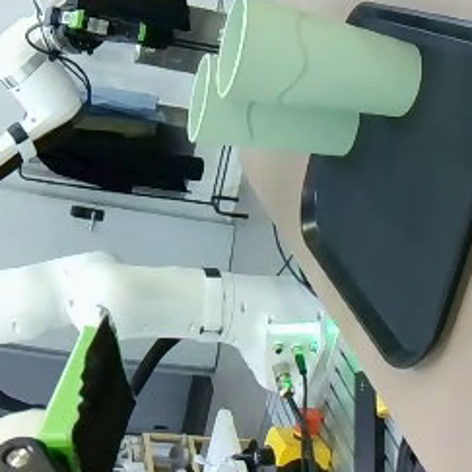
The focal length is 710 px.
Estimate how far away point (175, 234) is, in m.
4.438
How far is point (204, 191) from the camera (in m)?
4.459
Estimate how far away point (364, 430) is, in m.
0.851
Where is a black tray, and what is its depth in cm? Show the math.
Location: (393, 210)
Opposite edges: (360, 321), (442, 18)
Size in the image = √((442 - 360)² + (321 - 18)²) = 314 px
Physical size ≈ 26.4 cm
Distance = focal length · physical size / size in the image = 710 · 26.4 / 314 = 59.7 cm
